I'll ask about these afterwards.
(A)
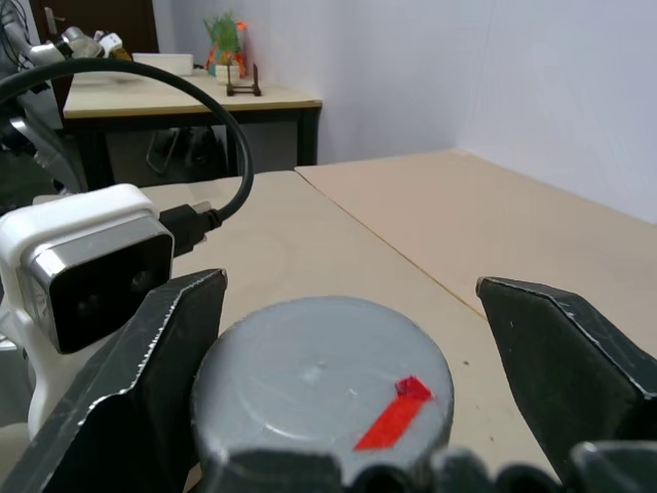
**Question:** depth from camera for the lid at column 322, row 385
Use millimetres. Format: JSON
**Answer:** {"answer_mm": 67}

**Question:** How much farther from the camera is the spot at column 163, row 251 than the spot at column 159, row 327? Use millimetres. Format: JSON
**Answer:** {"answer_mm": 71}

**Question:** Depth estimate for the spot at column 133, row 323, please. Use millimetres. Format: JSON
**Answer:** {"answer_mm": 67}

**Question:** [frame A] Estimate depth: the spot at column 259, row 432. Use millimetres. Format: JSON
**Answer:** {"answer_mm": 62}

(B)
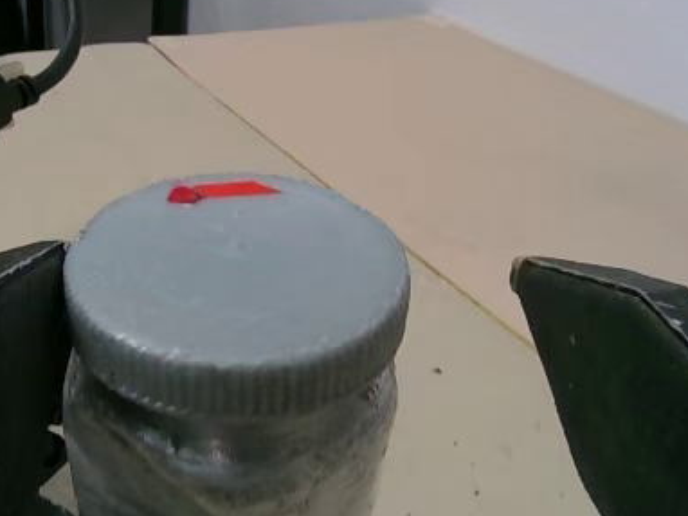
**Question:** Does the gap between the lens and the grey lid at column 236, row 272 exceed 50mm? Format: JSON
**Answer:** {"answer": true}

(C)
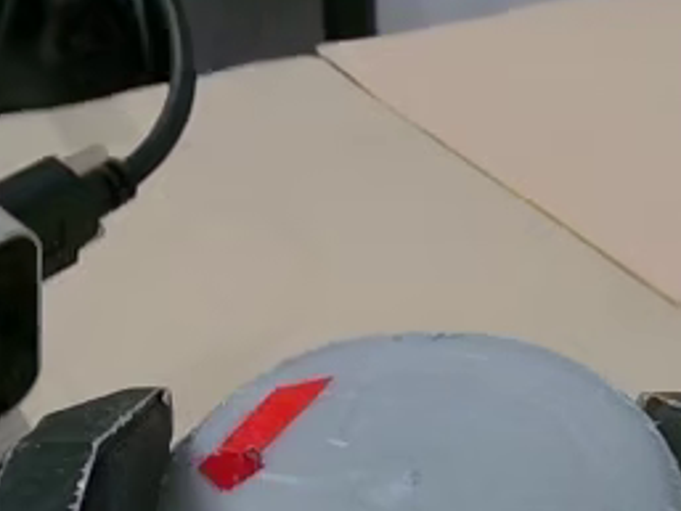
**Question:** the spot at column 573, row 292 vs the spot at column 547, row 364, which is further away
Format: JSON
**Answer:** {"answer": "spot at column 573, row 292"}

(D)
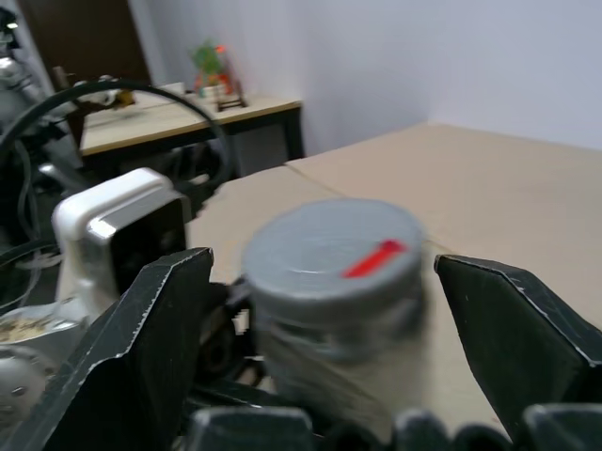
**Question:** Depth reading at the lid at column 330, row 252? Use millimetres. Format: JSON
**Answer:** {"answer_mm": 96}

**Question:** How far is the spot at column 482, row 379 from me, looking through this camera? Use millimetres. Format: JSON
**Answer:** {"answer_mm": 81}

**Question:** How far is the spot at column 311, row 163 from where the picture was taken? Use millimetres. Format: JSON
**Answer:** {"answer_mm": 729}

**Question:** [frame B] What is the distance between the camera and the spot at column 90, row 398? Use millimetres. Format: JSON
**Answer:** {"answer_mm": 84}

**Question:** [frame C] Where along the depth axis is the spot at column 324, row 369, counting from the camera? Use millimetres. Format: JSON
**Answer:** {"answer_mm": 102}

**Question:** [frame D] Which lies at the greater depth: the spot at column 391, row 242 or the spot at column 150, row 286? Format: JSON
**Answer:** {"answer": "spot at column 391, row 242"}

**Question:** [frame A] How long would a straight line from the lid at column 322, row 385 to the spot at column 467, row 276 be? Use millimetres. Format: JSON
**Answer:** {"answer_mm": 394}

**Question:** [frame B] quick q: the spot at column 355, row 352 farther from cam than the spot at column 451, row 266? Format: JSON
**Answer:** {"answer": false}

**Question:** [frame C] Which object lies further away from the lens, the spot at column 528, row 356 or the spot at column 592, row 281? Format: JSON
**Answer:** {"answer": "spot at column 592, row 281"}

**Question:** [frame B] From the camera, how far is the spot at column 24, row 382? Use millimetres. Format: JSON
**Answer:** {"answer_mm": 78}

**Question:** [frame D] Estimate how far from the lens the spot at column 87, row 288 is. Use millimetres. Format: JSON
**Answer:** {"answer_mm": 151}

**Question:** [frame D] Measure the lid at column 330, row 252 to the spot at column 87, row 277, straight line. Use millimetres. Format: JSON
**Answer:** {"answer_mm": 109}

